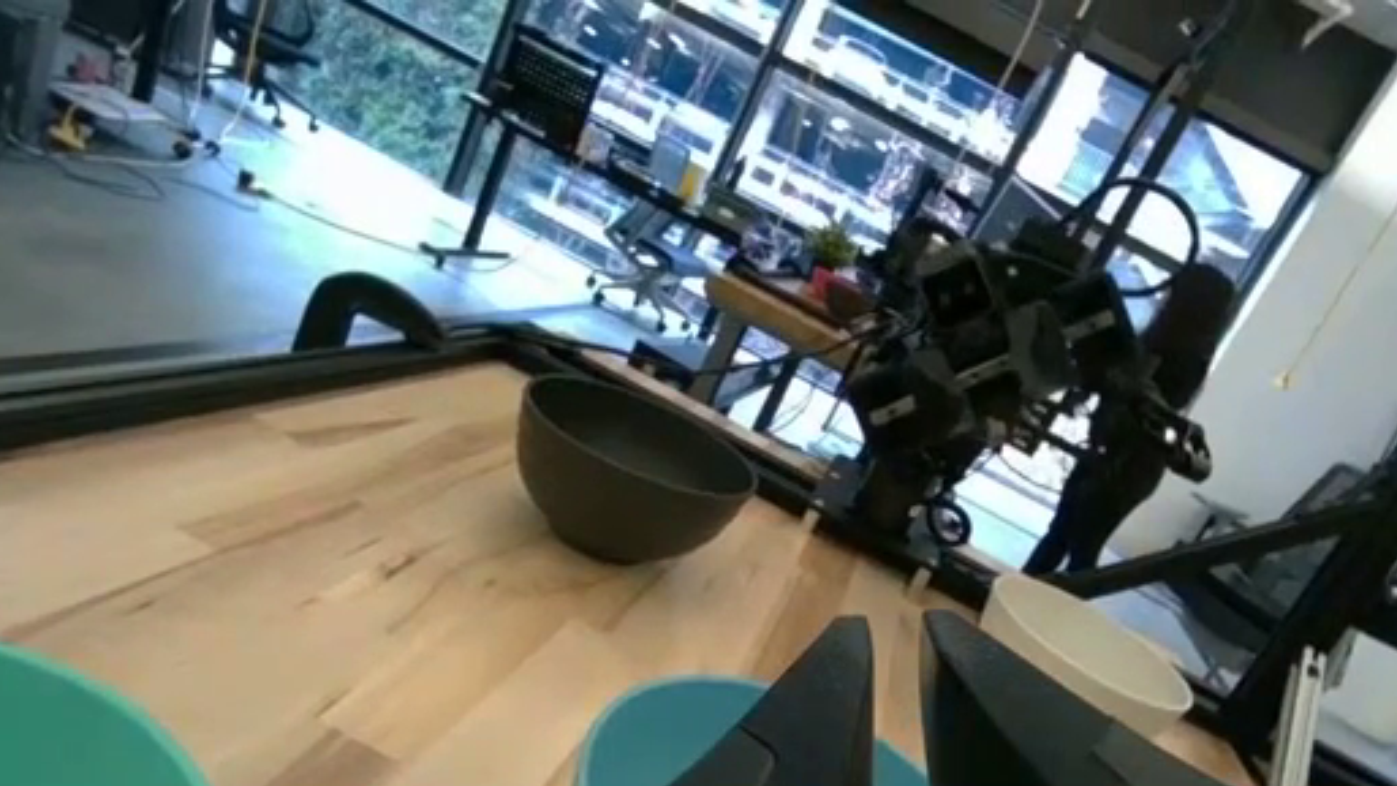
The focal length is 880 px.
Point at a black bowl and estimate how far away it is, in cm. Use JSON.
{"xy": [634, 477], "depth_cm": 47.6}
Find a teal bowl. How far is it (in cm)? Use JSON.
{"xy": [667, 722], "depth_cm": 29.9}
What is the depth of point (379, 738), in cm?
32.3
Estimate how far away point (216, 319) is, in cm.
271.3
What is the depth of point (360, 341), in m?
0.674
